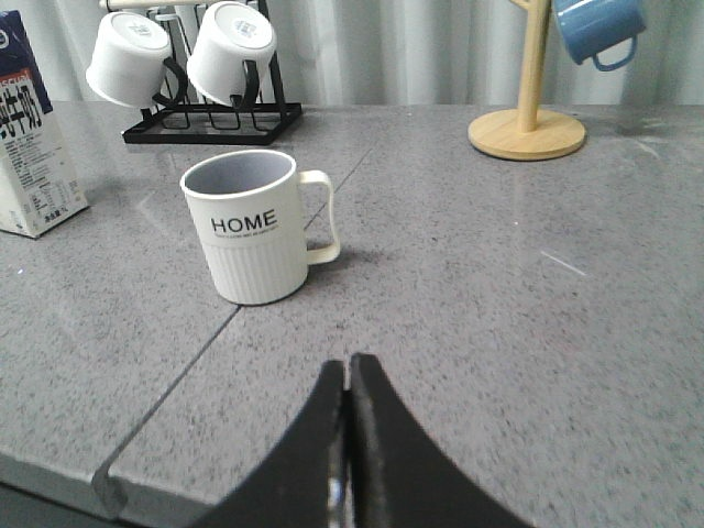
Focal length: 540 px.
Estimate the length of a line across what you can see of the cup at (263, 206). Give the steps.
Actual size: about 11.4 cm
Opposite edges: (244, 151), (292, 291)
Size in pixels = sqrt((292 - 244)^2 + (291 - 151)^2) = 148 px
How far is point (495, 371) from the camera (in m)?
0.331
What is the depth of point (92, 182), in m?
0.656
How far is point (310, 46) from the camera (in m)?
0.788
